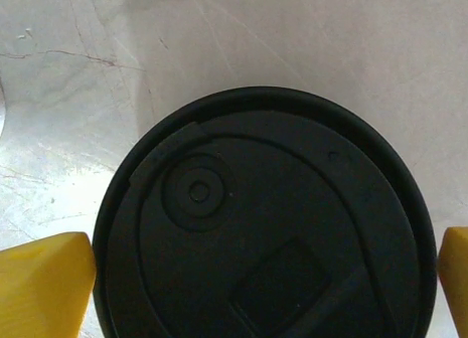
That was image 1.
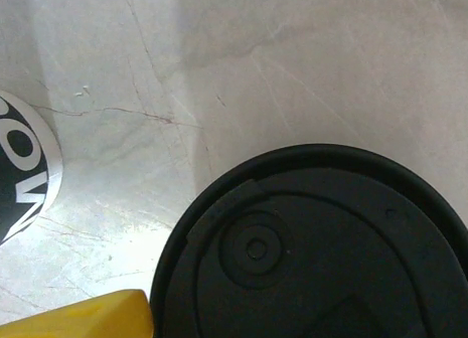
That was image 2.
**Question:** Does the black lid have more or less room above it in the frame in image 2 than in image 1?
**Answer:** More

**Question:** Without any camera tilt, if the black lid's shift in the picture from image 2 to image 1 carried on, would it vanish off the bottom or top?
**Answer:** Top

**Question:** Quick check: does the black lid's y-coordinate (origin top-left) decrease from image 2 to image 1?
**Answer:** Yes

